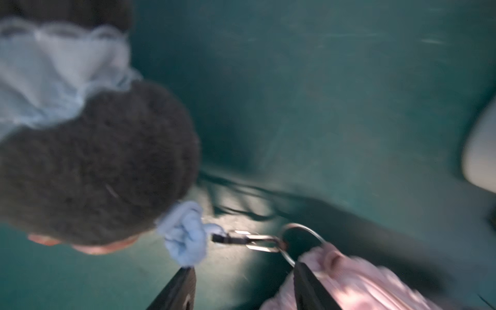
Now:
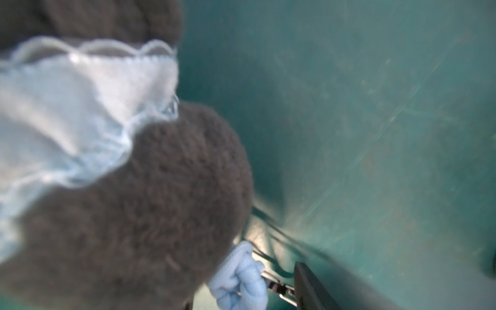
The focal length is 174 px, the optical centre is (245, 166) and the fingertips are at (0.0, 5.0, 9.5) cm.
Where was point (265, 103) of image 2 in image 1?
[200, 60]
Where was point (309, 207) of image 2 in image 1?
[268, 148]
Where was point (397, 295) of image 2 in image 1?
[377, 214]
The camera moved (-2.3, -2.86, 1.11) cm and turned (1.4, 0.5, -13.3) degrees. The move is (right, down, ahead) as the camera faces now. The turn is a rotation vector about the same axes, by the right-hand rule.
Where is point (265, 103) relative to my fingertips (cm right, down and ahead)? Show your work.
In image 1: (200, 60)
Lens distortion: small
Without the rotation = (200, 60) rotated by (-1.4, -0.5, 13.3) degrees = (224, 58)
Shift in y = 58 - 103 = -45 px
Pixels from centre = 58 - 166 = -108 px
Depth = (focal length * move down - pixels from centre * move ahead) / shift = (174 * (-2.86) - (-108) * 1.11) / (-45) = (-497.64 - (-119.88)) / (-45) = -377.76 / (-45) = 8.4 cm
Right of the camera ~ 1.0 cm
Down from the camera ~ -2.8 cm
From the fingertips = (right, down, depth) - fingertips = (1.0, -2.8, 8.4) - (0.0, 5.0, 9.5) = (1.0, -7.8, -1.1) cm
If I closed now, would that point be between the fingertips? no
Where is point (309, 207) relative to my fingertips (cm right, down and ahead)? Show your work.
In image 1: (268, 148)
Lens distortion: small
Without the rotation = (268, 148) rotated by (-1.4, -0.5, 13.3) degrees = (269, 158)
Shift in y = 158 - 207 = -49 px
Pixels from centre = 158 - 166 = -8 px
Depth = (focal length * move down - pixels from centre * move ahead) / shift = (174 * (-2.86) - (-8) * 1.11) / (-49) = (-497.64 - (-8.88)) / (-49) = -488.76 / (-49) = 10.0 cm
Right of the camera ~ 3.7 cm
Down from the camera ~ 2.2 cm
From the fingertips = (right, down, depth) - fingertips = (3.7, 2.2, 10.0) - (0.0, 5.0, 9.5) = (3.7, -2.8, 0.5) cm
If I closed now, would that point be between the fingertips? no
